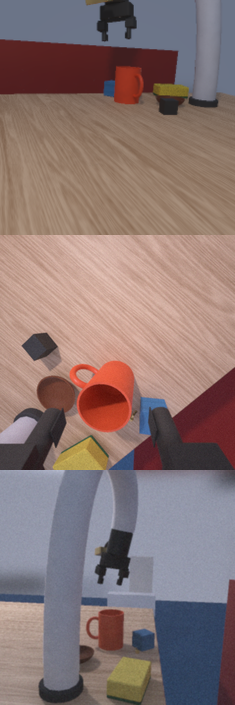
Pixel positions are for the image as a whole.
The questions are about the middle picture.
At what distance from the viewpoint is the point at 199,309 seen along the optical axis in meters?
0.23

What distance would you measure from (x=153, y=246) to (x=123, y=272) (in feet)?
0.20

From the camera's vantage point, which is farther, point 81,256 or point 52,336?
point 52,336

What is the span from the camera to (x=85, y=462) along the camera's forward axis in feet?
0.96

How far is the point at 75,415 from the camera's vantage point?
1.049 feet

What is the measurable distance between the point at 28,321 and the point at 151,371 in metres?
0.28

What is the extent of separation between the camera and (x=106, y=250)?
0.779 ft

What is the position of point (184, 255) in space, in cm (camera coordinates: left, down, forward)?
(-10.7, -15.7, 22.1)

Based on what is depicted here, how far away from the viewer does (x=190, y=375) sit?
259mm

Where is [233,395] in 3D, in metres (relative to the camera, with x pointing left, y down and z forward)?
(-0.518, 0.194, 0.611)

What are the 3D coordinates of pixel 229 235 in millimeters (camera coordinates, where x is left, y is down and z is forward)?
(-170, -177, 207)

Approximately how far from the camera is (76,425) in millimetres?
325

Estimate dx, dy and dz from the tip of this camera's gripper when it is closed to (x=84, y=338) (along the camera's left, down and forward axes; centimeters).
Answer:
(5.8, -7.4, 17.9)

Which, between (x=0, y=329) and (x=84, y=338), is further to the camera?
(x=0, y=329)

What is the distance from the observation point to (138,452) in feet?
2.82

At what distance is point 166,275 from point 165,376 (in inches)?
7.12

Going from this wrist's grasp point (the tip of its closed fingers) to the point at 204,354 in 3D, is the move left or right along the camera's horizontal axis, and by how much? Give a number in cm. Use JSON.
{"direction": "right", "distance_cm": 16.5}

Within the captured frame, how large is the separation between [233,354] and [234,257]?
0.508ft

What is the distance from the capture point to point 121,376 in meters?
0.21

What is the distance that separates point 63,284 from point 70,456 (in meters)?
0.36

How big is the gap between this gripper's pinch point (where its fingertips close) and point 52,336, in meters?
0.24

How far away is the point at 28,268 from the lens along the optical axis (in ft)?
0.87

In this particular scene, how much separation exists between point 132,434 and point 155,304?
278 millimetres

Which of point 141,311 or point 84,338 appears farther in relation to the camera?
point 84,338
